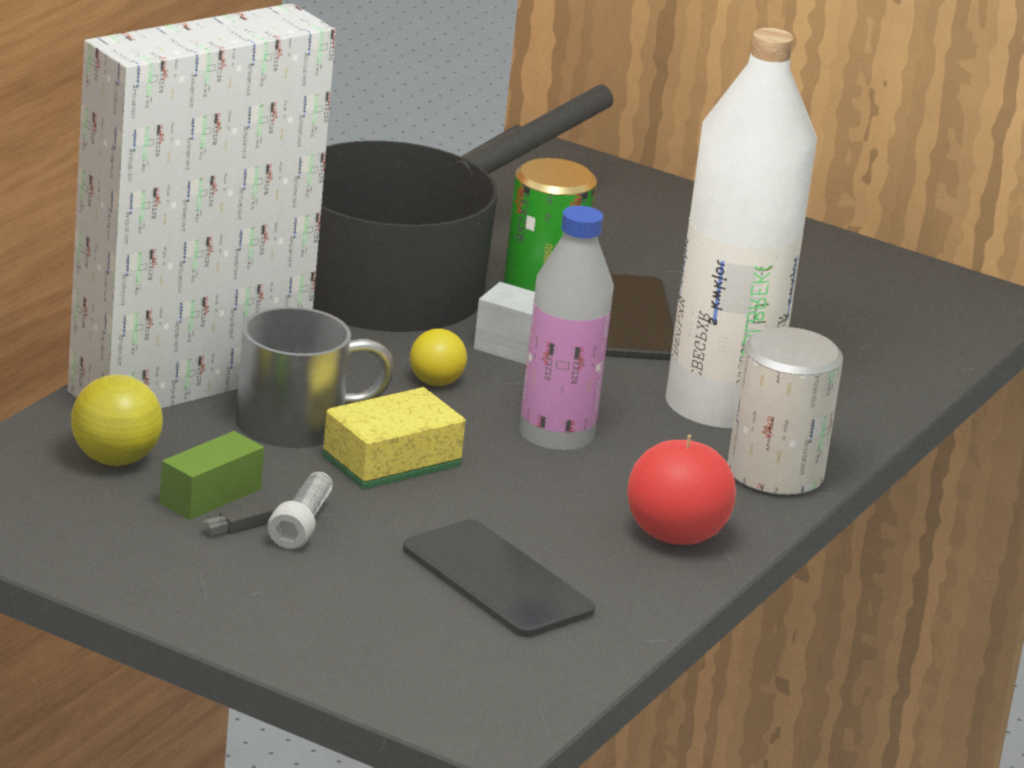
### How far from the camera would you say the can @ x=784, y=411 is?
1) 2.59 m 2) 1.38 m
1

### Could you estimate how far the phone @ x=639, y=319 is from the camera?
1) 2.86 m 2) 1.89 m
1

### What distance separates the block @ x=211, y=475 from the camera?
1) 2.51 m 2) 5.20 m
1

